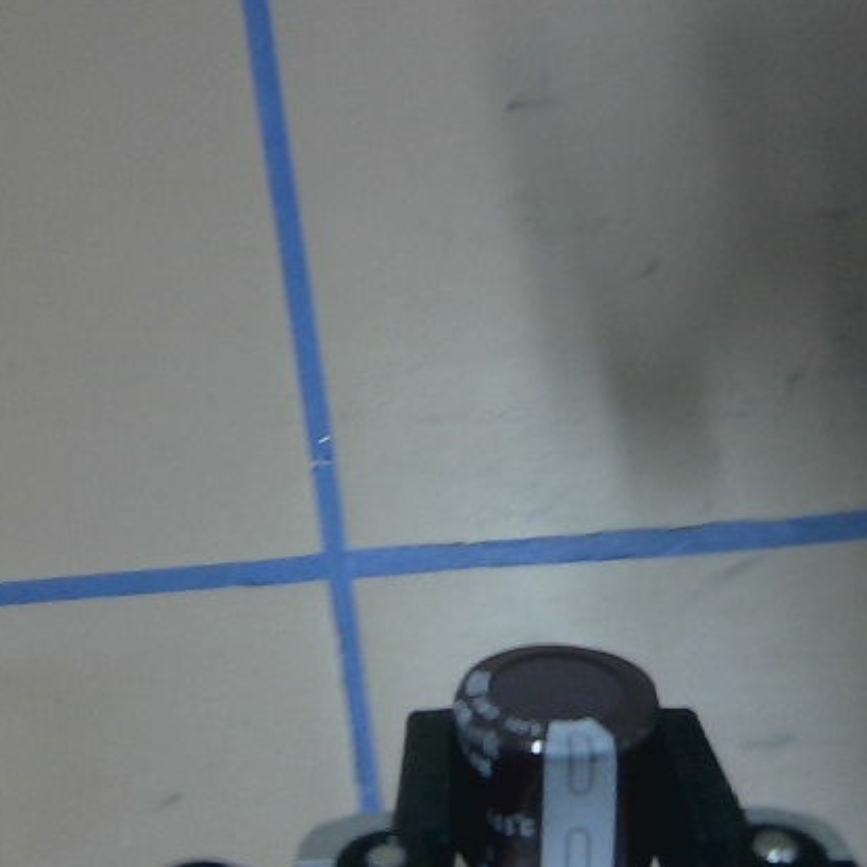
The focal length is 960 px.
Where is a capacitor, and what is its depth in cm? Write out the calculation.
Pixel: (555, 722)
Opposite edges: (453, 783), (647, 783)
Size in pixels = 647 - 453 = 194 px
Actual size ≈ 2.8 cm
Distance = focal length * actual size / size in pixels = 960 * 2.8 / 194 = 13.9 cm
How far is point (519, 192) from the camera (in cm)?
33.6
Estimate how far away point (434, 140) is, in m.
0.340
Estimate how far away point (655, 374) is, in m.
0.335
